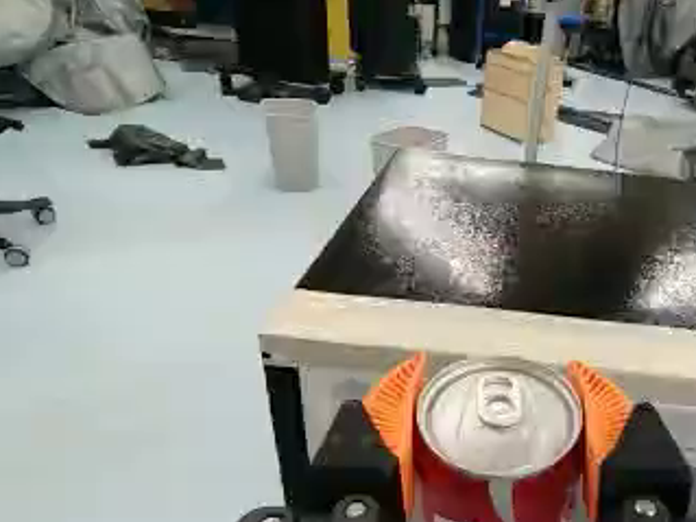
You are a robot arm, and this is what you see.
**Question:** How far from the camera would you say the spot at (228,73) is in m? Return JSON.
**Answer:** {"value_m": 4.84}

**Question:** Estimate the distance from the camera to the spot at (679,319). Give it in m. Return JSON.
**Answer:** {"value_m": 0.30}

**Question:** What is the Euclidean distance between the spot at (243,274) and the spot at (358,346) in m? Return JSON.
**Answer:** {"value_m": 1.75}

**Question:** How far does the camera sit from the spot at (666,396) in m? Return JSON.
**Answer:** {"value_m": 0.26}

**Question:** What is the depth value of the spot at (149,330) in m? Return JSON.
**Answer:** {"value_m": 1.72}

**Question:** In this picture, how far from the camera is the spot at (358,346) in m? Return JSON.
**Answer:** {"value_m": 0.31}

**Question:** Which lies at a shorter distance from the camera: the spot at (243,274) or the spot at (64,110)? Return JSON.
**Answer:** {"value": "spot at (243,274)"}

